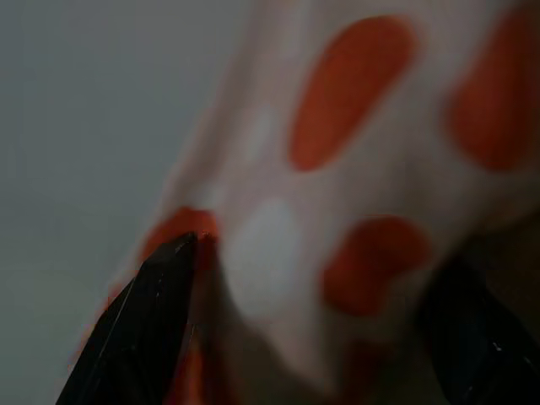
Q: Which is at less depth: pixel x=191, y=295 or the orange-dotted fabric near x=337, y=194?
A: orange-dotted fabric near x=337, y=194
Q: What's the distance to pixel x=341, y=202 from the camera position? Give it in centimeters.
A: 6.9
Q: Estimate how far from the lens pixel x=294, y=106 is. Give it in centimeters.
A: 8.2
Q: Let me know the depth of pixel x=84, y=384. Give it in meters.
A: 0.062
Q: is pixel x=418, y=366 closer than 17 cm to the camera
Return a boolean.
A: True
